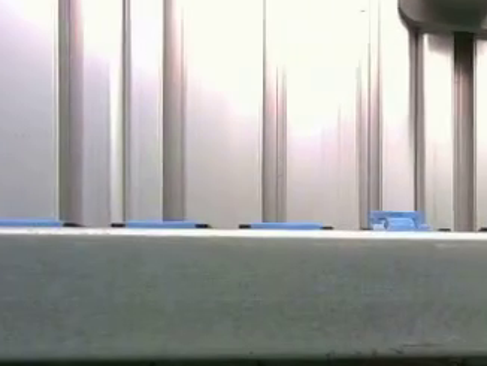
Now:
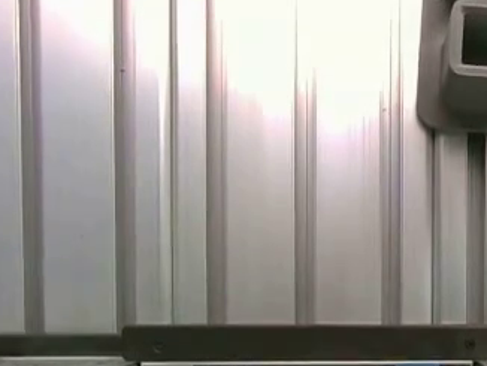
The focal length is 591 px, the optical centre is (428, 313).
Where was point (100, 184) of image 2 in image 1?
[39, 83]
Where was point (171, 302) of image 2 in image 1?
[120, 217]
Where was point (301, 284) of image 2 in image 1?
[268, 198]
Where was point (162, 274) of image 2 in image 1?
[110, 185]
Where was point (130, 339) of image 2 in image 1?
hidden
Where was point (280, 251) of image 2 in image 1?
[244, 161]
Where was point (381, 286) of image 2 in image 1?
[359, 200]
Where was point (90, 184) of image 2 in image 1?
[26, 82]
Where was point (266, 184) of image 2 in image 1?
[229, 86]
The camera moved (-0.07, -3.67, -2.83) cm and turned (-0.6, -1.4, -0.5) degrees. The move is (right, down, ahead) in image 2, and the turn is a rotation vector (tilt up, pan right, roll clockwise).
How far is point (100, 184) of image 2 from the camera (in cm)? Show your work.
Same point in image 1: (39, 83)
Lens distortion: too large to triangulate
Depth ≈ 25.9 cm
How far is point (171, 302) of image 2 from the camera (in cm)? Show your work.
Same point in image 1: (120, 217)
Lens distortion: small
With the camera's turn undone = (120, 217) rotated by (0.6, 1.4, 0.5) degrees = (138, 209)
Disparity in y = 209 − 302 = -93 px
Pixels from centre = 209 − 313 = -104 px
Depth = (focal length × move down − pixels from centre × move ahead) / disparity = (591 × (-3.67) − (-104) × (-2.83)) / (-93) = (-2168.97 − 294.32) / (-93) = -2463.29 / (-93) = 26.5 cm
